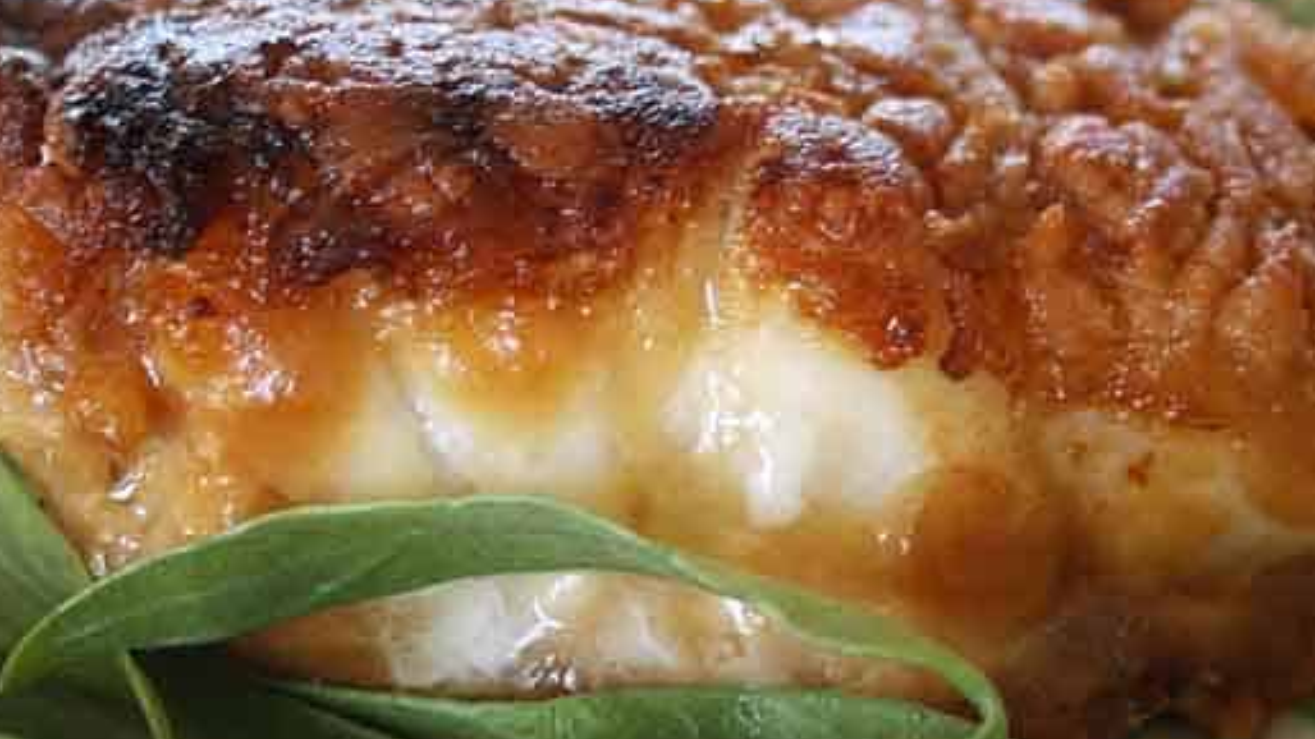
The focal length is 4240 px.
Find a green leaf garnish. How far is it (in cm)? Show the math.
Location: (443, 553)
Endpoints: (47, 620), (996, 691)
Size in the image = √((996 − 47)² + (691 − 620)²) = 952 px
Actual size ≈ 4.2 cm
Distance = focal length × actual size / size in the image = 4240 × 4.2 / 952 = 18.7 cm
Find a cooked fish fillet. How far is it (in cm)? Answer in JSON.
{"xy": [686, 203], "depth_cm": 19.9}
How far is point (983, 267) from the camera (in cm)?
20.2
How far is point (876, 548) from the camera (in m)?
0.197
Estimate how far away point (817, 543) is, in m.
0.196
